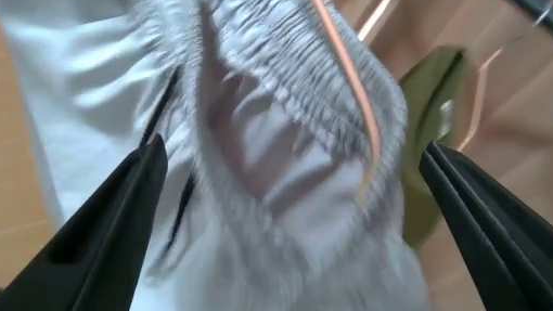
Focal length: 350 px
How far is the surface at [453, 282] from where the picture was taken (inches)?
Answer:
It's roughly 27in from the lens.
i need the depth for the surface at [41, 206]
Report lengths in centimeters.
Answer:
Somewhere near 108cm.
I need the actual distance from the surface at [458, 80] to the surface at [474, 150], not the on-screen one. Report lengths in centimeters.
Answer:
approx 19cm
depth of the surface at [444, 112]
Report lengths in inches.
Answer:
The camera is 18in from the surface at [444, 112].
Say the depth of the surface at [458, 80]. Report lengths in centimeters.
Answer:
Roughly 48cm.
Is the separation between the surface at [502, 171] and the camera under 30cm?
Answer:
nope
